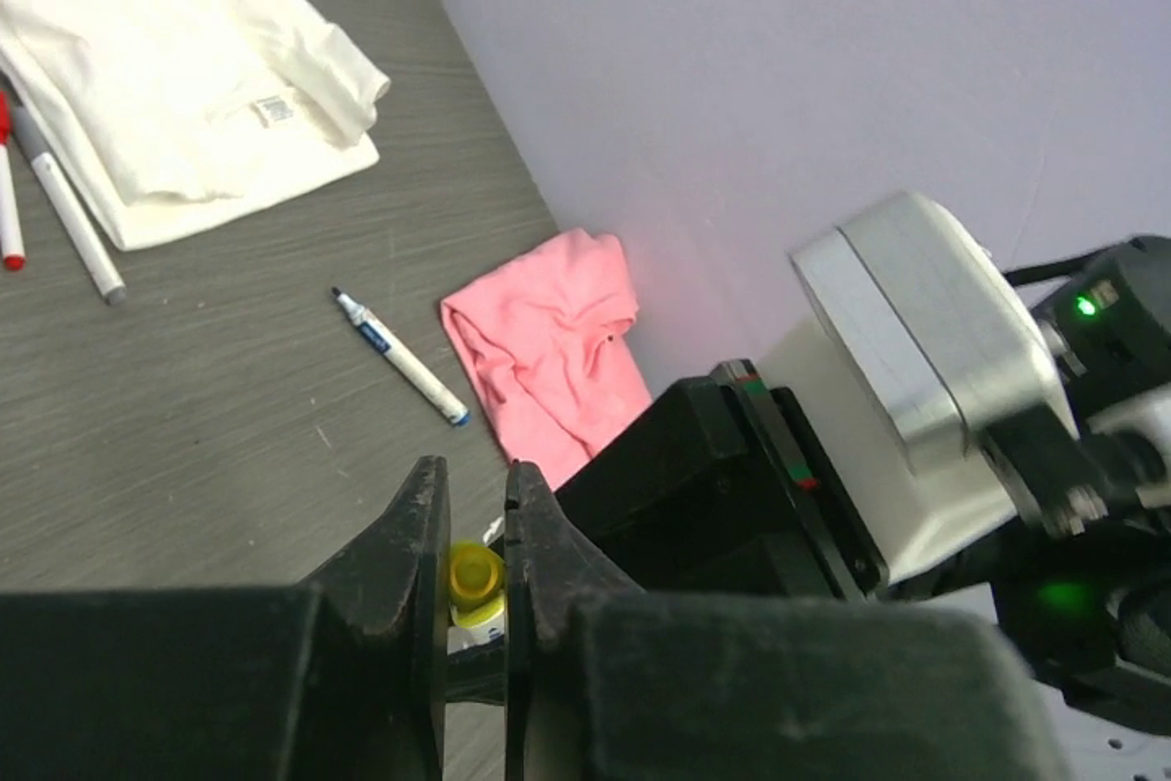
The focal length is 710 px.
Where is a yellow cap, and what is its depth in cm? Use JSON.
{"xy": [477, 565], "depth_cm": 12.5}
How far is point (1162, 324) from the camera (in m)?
0.14
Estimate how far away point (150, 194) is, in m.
0.41
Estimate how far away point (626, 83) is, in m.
0.69
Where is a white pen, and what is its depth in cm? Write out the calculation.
Position in the image: (361, 318)
Edge pixels: (331, 289), (466, 424)
Apparent size = √((466 − 331)² + (424 − 289)²) = 191 px
Real size ≈ 13.9 cm
Depth = focal length × real size ÷ apparent size = 710 × 13.9 ÷ 191 = 51.7 cm
